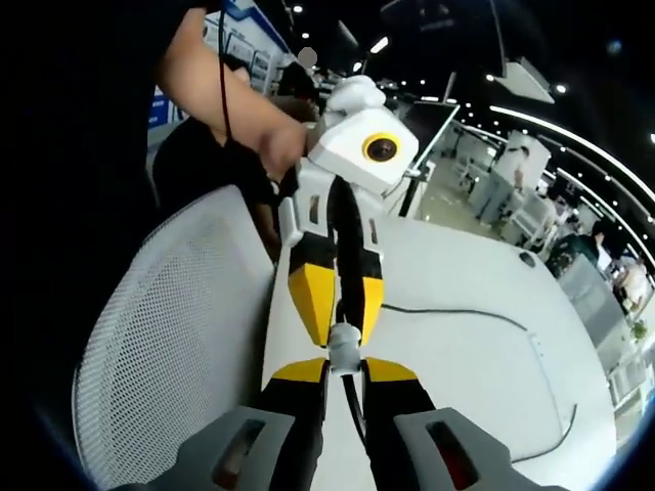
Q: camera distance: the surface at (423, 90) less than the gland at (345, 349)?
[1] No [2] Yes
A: 1
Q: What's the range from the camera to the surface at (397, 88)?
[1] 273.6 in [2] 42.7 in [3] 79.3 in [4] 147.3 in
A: 4
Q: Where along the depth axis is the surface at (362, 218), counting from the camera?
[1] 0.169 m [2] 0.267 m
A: 1
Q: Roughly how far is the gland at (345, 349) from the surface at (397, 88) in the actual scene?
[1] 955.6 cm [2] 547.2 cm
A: 2
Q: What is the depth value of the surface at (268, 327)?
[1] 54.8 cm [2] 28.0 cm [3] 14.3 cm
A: 2
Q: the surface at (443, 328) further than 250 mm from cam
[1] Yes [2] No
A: 1
